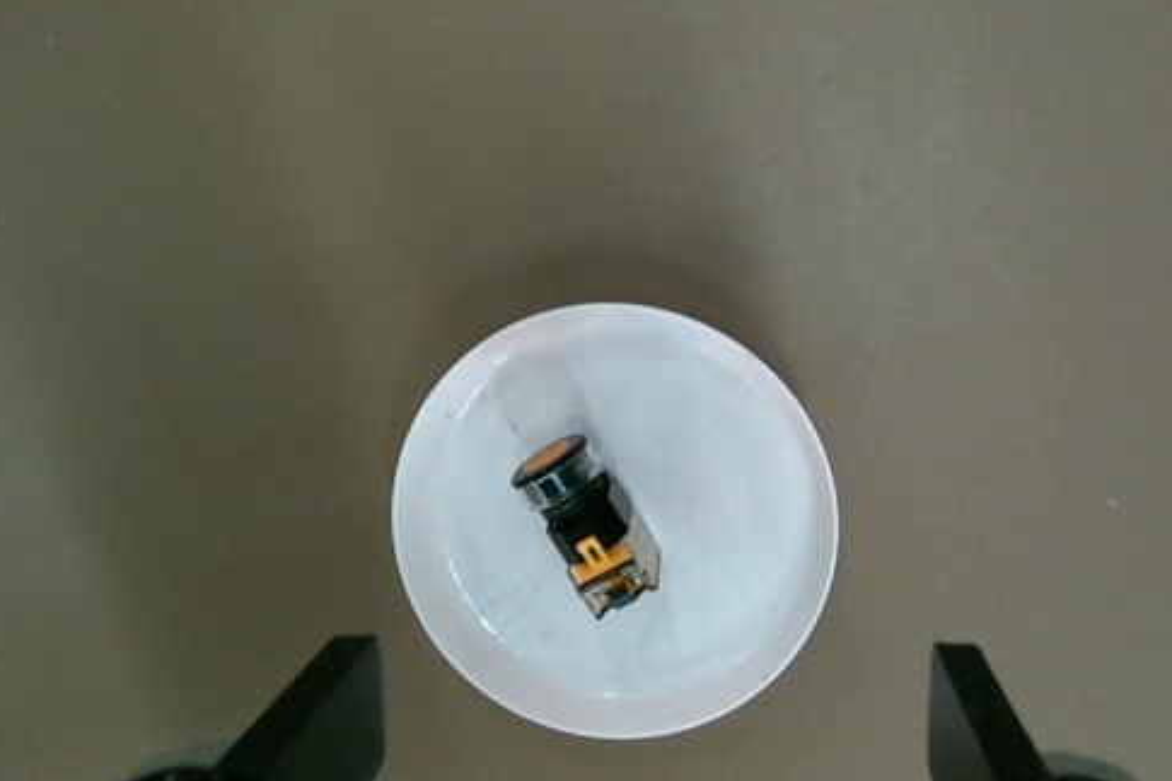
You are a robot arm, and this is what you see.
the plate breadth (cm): 19
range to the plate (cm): 39
